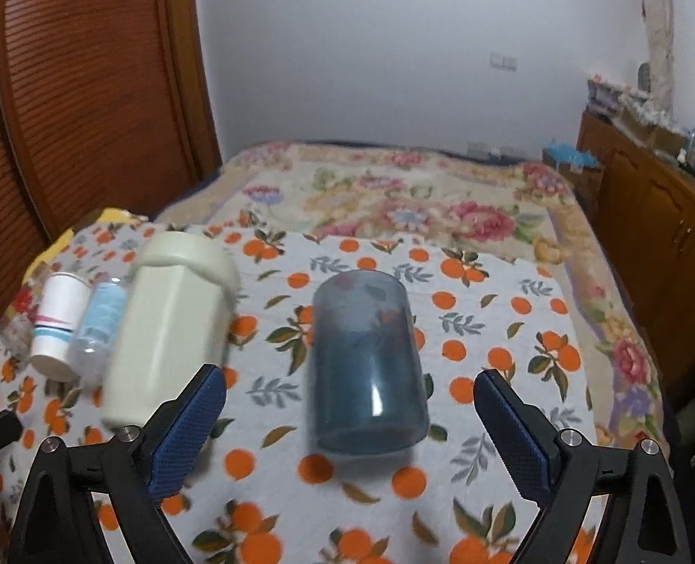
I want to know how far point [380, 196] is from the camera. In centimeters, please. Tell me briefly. Roughly 94.7 centimeters.
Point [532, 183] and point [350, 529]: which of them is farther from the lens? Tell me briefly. Point [532, 183], by depth.
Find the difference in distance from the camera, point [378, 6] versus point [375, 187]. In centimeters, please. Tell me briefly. That's about 34.9 centimeters.
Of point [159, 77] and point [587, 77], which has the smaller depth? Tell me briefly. Point [159, 77].
